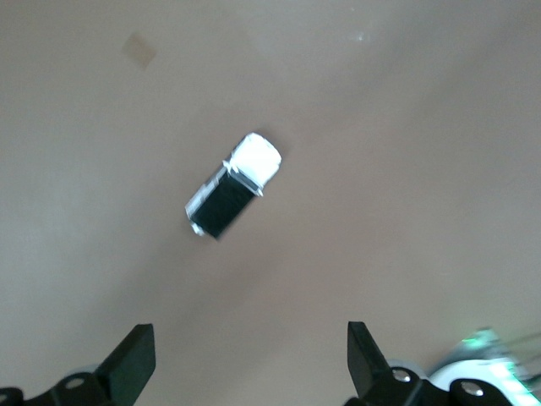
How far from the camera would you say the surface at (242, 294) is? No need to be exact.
Roughly 18 in.
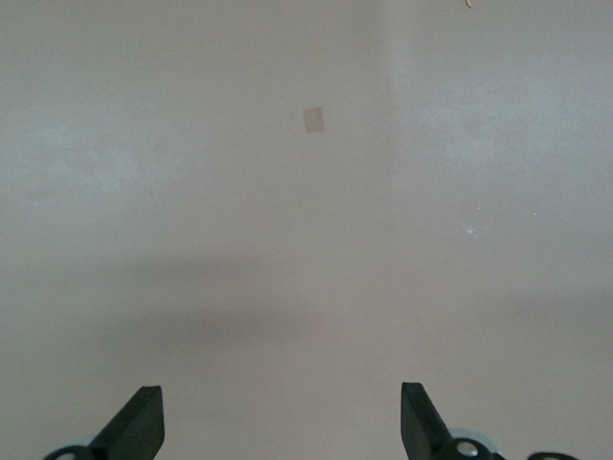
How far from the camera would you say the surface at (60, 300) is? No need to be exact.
Roughly 22 in.
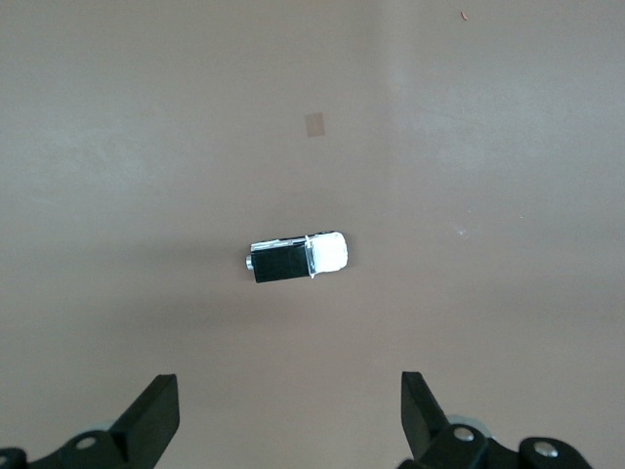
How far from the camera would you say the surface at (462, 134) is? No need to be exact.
Roughly 19 in.
